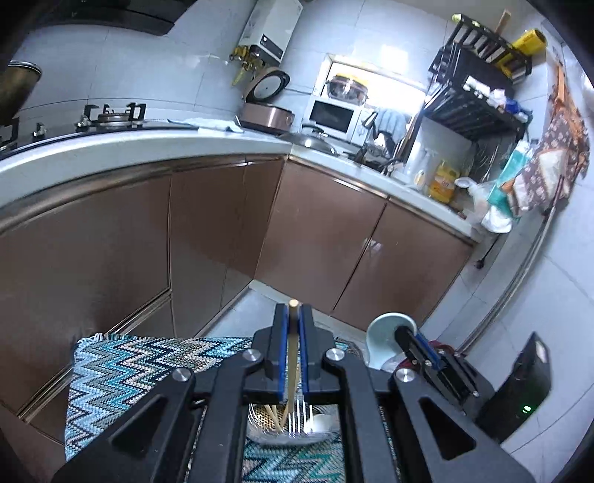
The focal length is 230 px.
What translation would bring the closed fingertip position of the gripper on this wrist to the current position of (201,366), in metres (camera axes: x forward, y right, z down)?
(0.218, -0.167, 0.175)

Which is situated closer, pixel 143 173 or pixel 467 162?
pixel 143 173

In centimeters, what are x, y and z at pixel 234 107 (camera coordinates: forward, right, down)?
(118.9, -37.4, -89.1)

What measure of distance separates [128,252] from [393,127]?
4.086 ft

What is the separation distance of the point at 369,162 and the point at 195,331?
1.238 metres

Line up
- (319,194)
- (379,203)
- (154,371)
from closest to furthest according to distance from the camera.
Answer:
(154,371) < (379,203) < (319,194)

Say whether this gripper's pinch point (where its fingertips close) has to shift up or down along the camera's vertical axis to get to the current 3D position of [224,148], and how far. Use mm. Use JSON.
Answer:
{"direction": "up", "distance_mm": 284}

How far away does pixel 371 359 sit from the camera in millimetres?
211

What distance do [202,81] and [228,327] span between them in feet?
4.074

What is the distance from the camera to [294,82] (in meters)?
1.227

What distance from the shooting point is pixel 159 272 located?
48.0cm

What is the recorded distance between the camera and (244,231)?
86.1cm

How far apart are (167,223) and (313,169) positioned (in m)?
0.633

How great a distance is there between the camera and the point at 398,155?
1157mm

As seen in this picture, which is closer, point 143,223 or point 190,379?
point 190,379

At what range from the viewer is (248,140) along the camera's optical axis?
578 millimetres

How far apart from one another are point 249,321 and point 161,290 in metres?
0.636

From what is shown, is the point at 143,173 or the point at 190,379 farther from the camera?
the point at 143,173

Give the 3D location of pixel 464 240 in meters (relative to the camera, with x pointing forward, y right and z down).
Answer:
(0.769, 0.721, -0.041)

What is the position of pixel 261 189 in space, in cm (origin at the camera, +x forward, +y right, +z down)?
(83.2, -12.2, -22.9)

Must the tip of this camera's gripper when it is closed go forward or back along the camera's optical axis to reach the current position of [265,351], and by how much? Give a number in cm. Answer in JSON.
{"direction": "back", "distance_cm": 5.0}

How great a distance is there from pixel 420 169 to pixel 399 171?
14.5 centimetres

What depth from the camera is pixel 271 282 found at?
1.189 metres

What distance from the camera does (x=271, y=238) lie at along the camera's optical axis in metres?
1.085

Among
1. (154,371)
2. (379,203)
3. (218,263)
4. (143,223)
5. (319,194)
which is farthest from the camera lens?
(319,194)

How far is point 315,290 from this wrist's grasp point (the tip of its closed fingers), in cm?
100.0

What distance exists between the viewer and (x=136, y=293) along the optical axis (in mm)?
419
